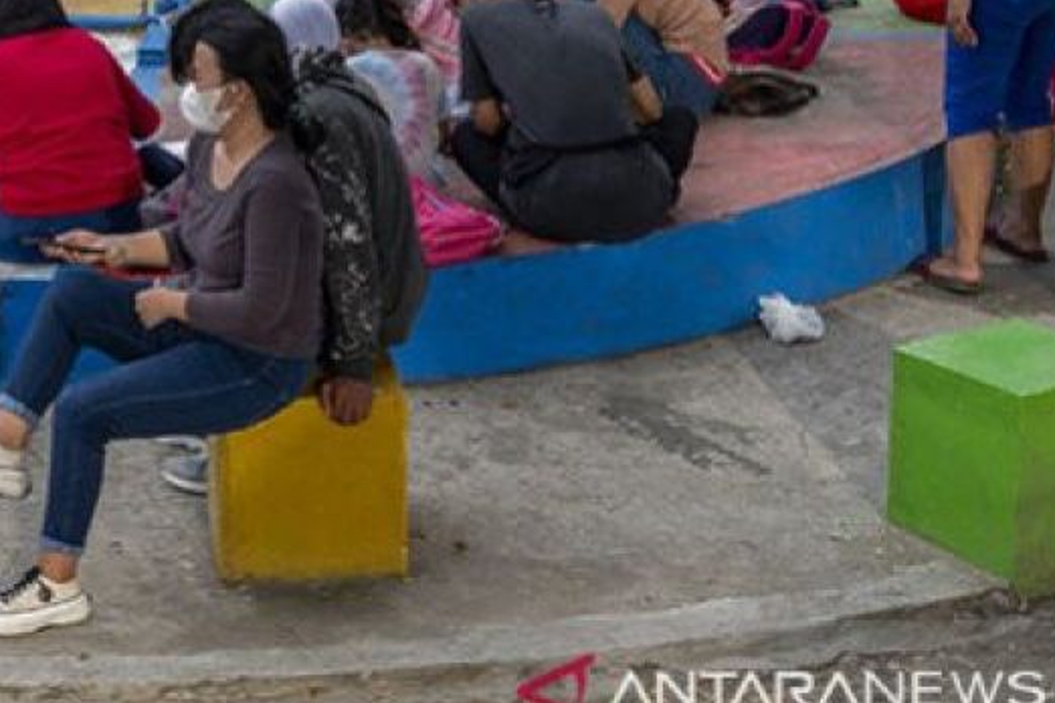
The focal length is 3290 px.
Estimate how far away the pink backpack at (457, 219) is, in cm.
843.8
